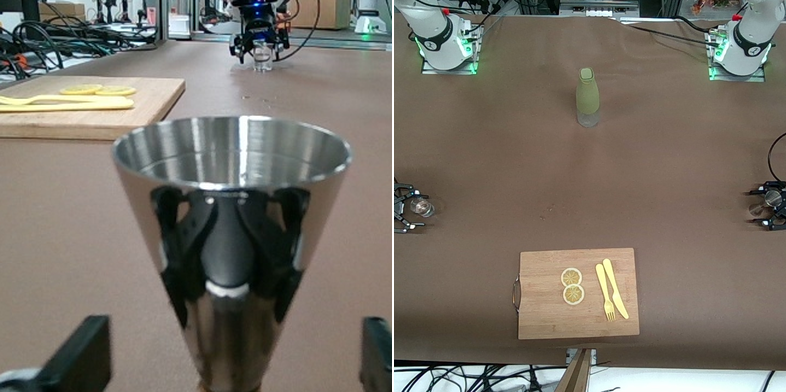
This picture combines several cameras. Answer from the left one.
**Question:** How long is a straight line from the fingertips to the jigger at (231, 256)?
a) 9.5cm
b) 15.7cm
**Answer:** a

